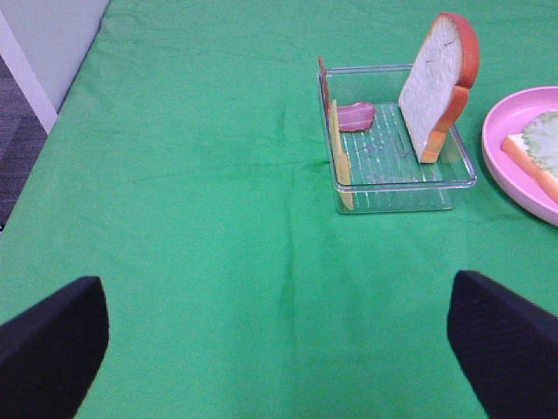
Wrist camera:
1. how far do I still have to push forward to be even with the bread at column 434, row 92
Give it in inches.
13.7
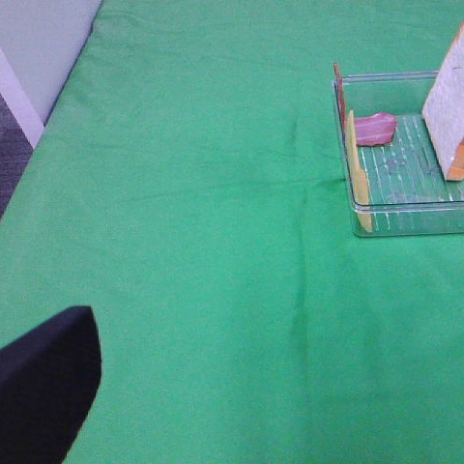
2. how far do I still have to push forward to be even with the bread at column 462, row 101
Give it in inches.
13.7
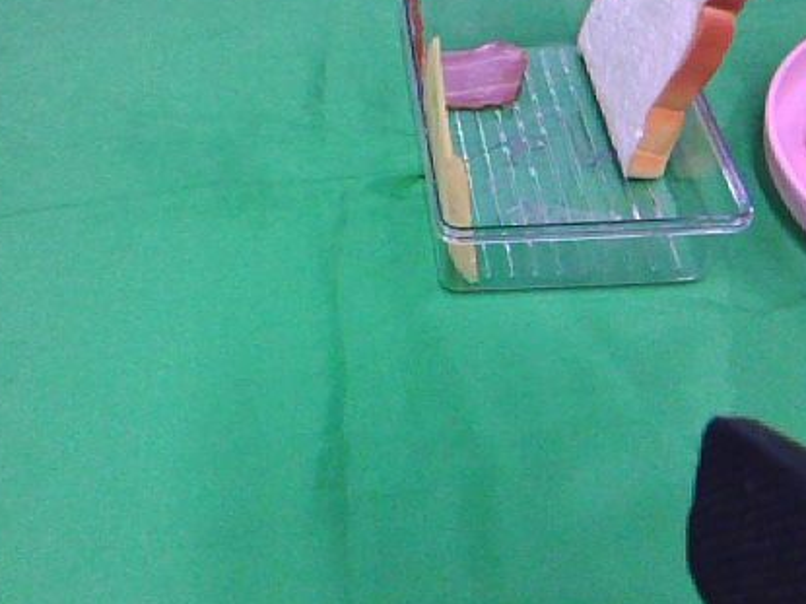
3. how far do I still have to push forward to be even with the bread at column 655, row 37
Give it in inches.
13.7
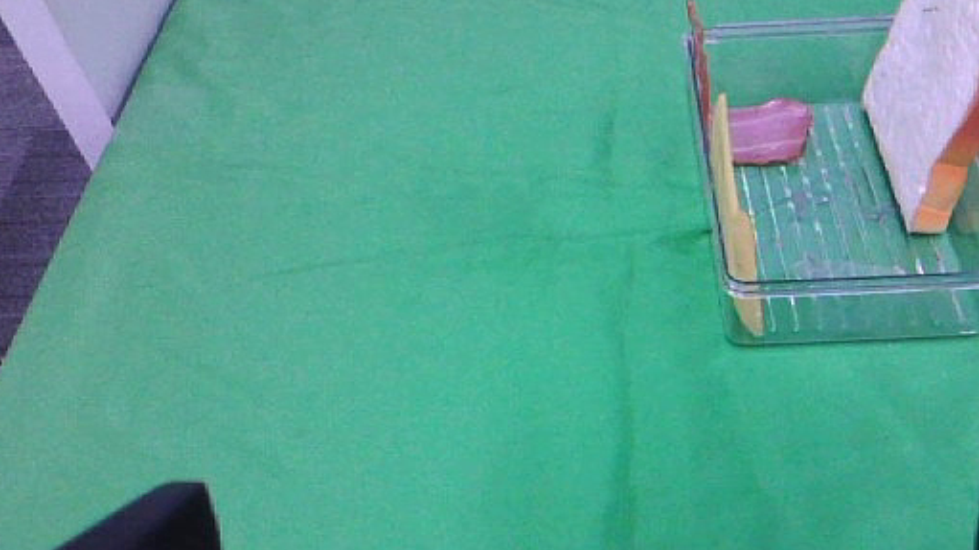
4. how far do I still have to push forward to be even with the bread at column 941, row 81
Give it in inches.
13.7
